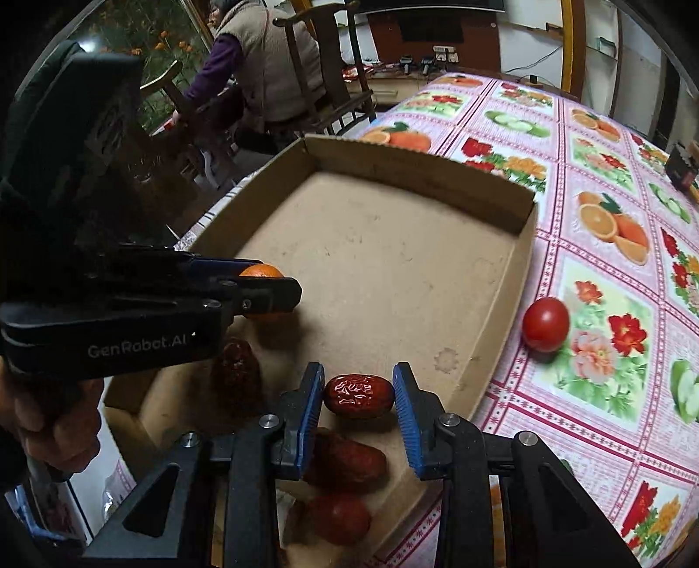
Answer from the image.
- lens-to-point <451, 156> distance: 22.4 cm
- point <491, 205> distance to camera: 16.5 cm
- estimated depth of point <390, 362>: 14.8 cm
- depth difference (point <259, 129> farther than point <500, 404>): 93.0 cm
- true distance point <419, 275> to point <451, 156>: 14.6 cm
